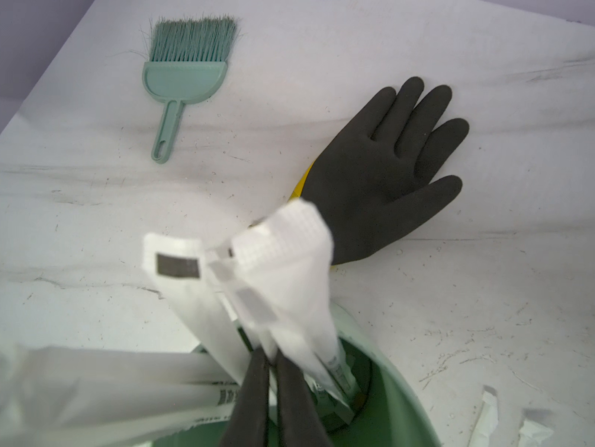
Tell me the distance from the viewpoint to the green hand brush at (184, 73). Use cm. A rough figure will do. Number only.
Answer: 31
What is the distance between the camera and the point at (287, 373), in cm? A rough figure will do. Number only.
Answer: 8
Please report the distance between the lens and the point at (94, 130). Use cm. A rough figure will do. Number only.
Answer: 31
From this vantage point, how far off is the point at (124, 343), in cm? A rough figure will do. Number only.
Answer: 25
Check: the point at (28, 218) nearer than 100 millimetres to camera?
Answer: No
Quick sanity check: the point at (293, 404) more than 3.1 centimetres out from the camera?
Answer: Yes
